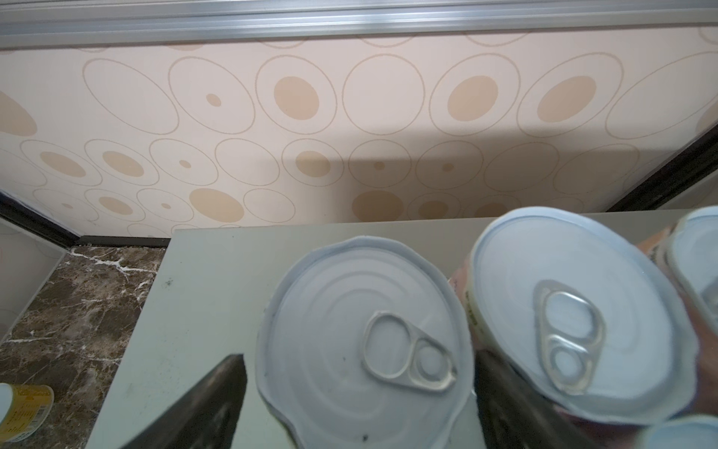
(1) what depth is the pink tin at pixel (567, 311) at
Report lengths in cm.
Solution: 9.2
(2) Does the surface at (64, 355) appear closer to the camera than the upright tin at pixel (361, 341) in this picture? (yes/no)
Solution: No.
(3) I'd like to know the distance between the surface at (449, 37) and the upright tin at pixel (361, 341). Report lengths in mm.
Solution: 293
